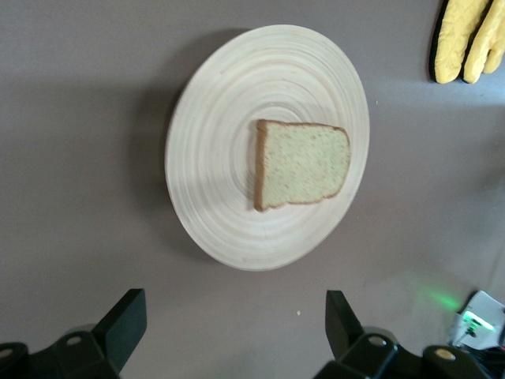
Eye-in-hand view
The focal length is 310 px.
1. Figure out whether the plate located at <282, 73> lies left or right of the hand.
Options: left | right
right
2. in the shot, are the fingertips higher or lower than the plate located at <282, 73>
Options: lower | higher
lower
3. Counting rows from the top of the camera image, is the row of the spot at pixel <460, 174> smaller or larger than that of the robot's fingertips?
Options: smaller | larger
smaller
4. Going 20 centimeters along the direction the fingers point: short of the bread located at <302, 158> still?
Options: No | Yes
Yes
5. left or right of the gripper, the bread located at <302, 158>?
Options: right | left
right
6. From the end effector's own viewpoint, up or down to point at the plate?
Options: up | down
up
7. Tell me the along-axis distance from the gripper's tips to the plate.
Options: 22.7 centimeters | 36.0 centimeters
22.7 centimeters
